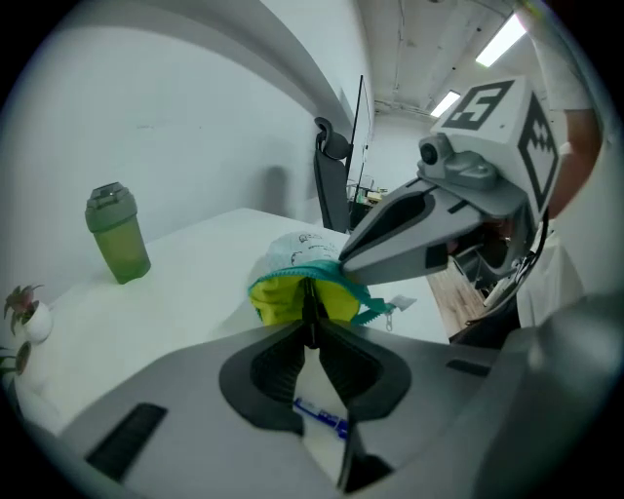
Operator: Check: the surface at (202,215) nearer than 100 cm to camera?
Robot: yes
Operator: Please tell me whether the surface at (421,217) or the surface at (246,187) is farther from the camera.
Robot: surface at (246,187)
Operator: Looking at this photo, is the surface at (264,179) farther from the camera than the surface at (181,288)?
Robot: yes
Operator: closer to camera: the surface at (184,329) or the surface at (369,184)?
Robot: surface at (184,329)
